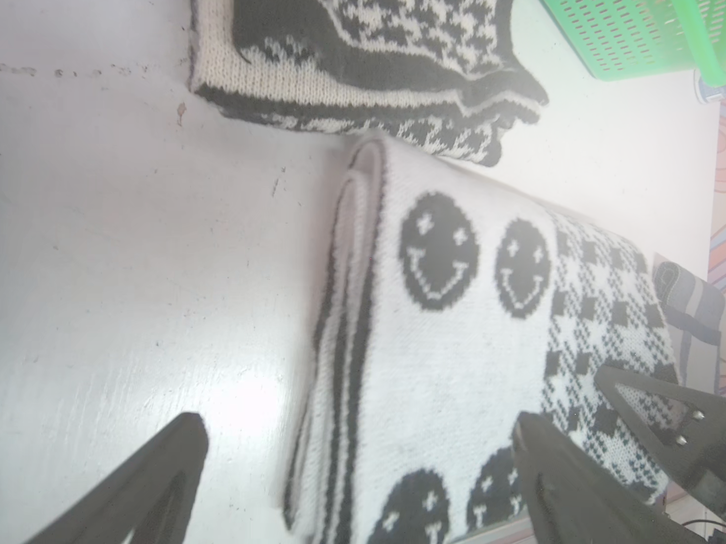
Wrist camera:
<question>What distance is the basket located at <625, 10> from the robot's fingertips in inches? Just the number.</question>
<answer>14.4</answer>
